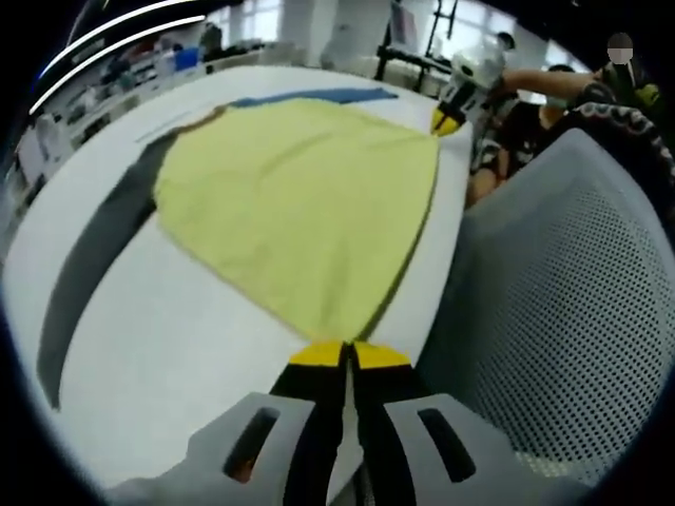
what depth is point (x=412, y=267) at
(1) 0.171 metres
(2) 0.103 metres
(1) 0.171 metres
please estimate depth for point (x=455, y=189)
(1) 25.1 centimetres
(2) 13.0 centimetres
(1) 25.1 centimetres
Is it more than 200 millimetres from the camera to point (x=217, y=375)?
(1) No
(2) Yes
(1) No
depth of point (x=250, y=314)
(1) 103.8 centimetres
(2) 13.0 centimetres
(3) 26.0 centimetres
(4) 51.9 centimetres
(2) 13.0 centimetres
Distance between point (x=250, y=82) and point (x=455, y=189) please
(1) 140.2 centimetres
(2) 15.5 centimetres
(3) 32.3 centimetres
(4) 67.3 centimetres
(4) 67.3 centimetres
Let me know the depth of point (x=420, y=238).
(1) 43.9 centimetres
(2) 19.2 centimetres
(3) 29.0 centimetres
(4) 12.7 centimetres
(2) 19.2 centimetres
